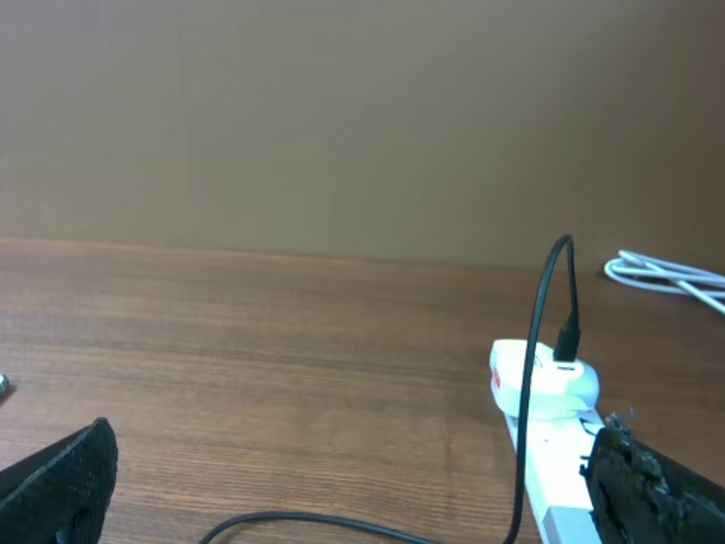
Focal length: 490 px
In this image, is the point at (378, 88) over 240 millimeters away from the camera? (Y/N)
Y
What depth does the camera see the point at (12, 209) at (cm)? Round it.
Roughly 62 centimeters from the viewpoint.
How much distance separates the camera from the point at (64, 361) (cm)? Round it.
Approximately 41 centimeters.
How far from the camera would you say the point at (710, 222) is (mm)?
It's 615 millimeters away.
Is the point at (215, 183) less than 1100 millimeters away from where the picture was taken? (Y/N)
Y
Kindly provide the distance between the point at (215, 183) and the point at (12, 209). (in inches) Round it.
About 11 inches.
